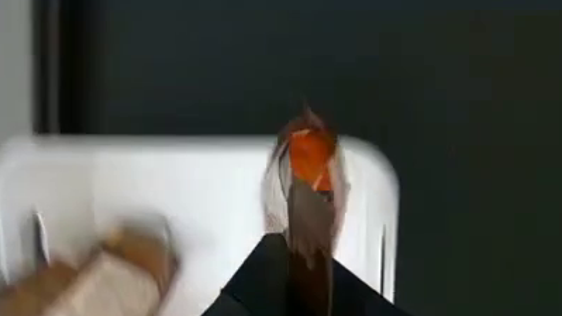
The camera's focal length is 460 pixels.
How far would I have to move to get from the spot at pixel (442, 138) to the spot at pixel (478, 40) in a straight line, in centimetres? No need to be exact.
5 centimetres
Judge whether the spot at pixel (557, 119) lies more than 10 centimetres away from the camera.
yes
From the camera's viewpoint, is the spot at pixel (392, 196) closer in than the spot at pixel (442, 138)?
yes
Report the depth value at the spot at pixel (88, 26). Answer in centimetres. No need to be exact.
It's 28 centimetres away.
